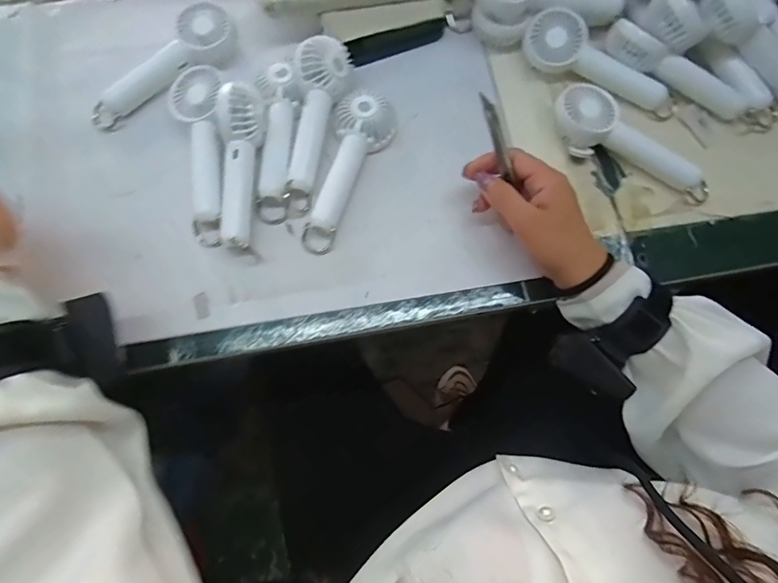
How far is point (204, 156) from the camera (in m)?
0.395
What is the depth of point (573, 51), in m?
0.423
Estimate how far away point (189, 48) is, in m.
0.422
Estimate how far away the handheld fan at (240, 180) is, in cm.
40.4
